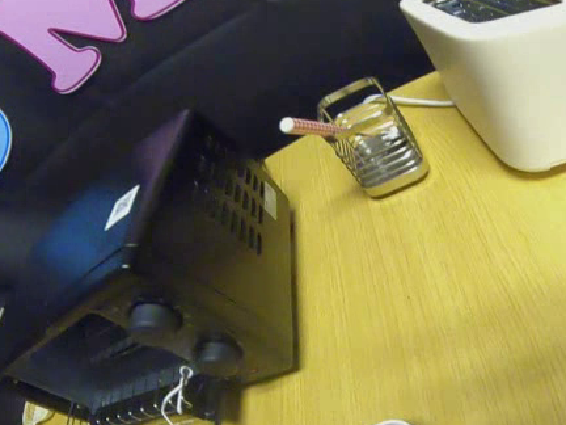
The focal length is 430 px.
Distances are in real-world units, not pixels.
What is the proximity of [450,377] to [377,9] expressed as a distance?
63.0 cm

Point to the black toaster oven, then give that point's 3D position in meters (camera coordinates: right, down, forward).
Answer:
[168, 270], at (-0.074, 0.041, 0.269)

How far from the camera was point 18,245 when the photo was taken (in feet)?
2.772

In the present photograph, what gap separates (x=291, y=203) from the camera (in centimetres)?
54.5

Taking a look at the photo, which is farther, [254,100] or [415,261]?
[254,100]

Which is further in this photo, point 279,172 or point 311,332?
point 279,172

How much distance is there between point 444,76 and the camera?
415 mm

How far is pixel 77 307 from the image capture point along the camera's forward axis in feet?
0.870

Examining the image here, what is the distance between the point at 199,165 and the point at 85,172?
1.698ft

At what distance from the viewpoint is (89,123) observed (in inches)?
28.53

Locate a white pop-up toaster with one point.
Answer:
(520, 70)

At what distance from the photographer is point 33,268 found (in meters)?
0.434

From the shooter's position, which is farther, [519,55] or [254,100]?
[254,100]

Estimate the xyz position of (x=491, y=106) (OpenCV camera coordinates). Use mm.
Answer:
(158, -104, 302)

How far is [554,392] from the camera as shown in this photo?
0.200 metres

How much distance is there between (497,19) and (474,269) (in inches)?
8.80

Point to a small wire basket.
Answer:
(374, 138)

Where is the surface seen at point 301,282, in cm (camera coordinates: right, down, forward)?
(1.9, 8.0, 42.2)

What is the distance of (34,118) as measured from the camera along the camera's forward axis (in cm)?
70.3

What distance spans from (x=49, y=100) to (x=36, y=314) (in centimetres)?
55.2
